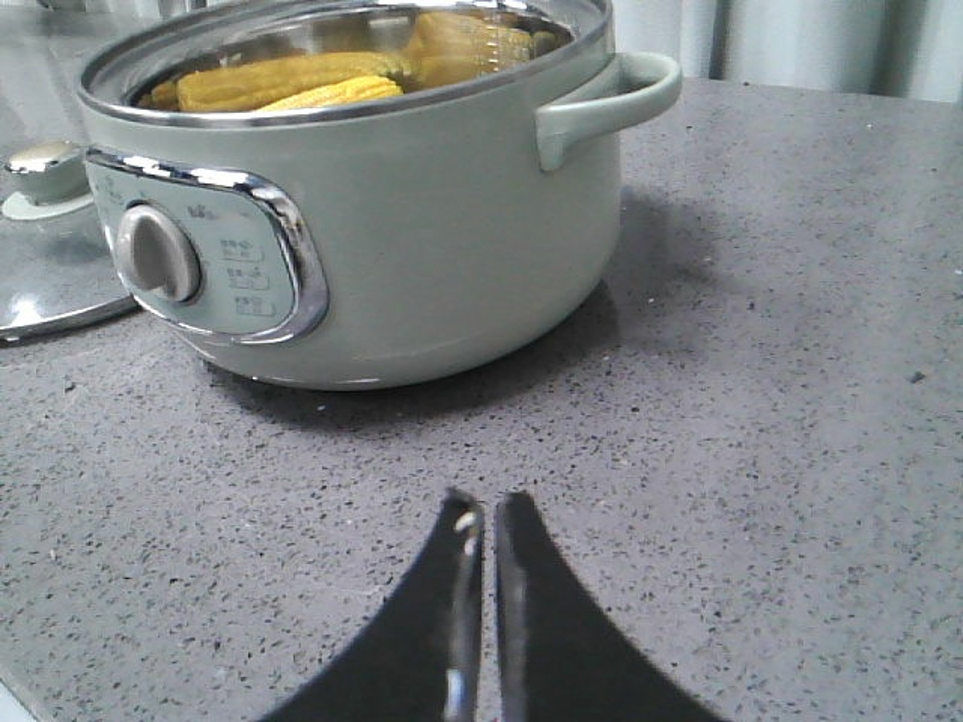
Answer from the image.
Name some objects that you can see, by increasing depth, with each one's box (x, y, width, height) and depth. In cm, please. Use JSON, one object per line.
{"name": "gray slow cooker", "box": [78, 0, 602, 390], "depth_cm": 27.3}
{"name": "yellow corn cob", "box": [178, 51, 236, 60], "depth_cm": 41.5}
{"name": "glass pot lid", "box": [80, 0, 531, 128], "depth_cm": 41.6}
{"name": "yellow corn cob", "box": [259, 75, 143, 36], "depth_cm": 41.7}
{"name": "yellow corn cob", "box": [406, 12, 128, 75], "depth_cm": 43.5}
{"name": "glass pot lid", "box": [0, 8, 135, 335], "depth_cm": 45.3}

